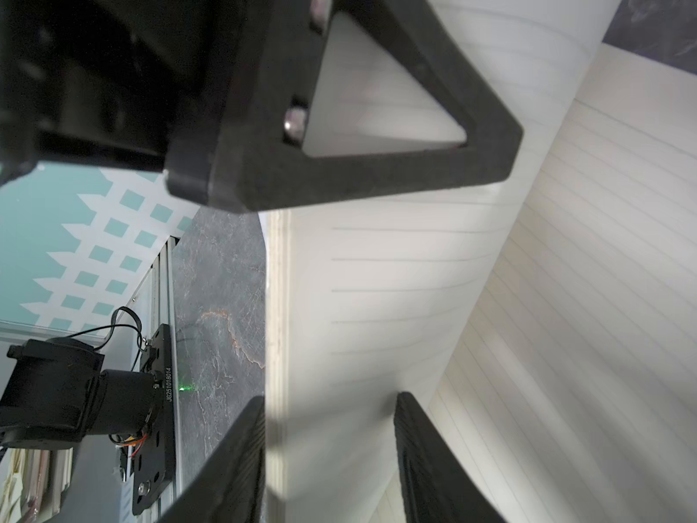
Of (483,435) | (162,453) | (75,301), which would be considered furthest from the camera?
(75,301)

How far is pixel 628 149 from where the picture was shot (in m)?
0.141

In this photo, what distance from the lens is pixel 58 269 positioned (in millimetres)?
493

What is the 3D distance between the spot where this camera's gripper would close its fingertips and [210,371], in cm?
26.5

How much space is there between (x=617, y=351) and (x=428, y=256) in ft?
0.301

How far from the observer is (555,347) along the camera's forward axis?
0.135 m

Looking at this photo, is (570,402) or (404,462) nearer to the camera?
(404,462)

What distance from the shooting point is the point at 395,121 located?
7.4cm

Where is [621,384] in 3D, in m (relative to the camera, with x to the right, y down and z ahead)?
(0.103, 0.044, 0.120)

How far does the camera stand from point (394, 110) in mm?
73

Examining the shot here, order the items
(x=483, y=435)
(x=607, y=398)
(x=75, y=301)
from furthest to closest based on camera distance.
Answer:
(x=75, y=301) → (x=483, y=435) → (x=607, y=398)

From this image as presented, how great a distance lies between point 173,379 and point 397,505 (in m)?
0.323

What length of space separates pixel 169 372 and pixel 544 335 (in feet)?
1.321

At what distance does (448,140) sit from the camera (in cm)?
8.1

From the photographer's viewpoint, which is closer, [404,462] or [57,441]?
[404,462]

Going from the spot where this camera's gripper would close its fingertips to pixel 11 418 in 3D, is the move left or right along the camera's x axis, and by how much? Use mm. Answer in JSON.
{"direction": "left", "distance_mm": 274}

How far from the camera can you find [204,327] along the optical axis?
1.147ft

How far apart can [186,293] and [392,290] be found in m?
0.419

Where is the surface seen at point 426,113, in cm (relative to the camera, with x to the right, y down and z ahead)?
(2.0, -3.6, 7.6)

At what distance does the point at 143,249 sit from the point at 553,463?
2.131 ft

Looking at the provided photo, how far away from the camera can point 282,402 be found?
0.267ft

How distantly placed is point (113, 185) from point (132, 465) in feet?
1.289

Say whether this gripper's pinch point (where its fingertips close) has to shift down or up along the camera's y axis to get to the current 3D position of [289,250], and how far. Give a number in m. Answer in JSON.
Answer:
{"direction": "up", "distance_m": 0.051}

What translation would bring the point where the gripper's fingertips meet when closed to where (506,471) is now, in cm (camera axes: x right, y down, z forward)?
(7.2, 3.5, 3.5)

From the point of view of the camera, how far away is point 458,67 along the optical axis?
7.1cm

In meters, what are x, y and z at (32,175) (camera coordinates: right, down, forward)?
(-0.479, -0.121, 0.409)
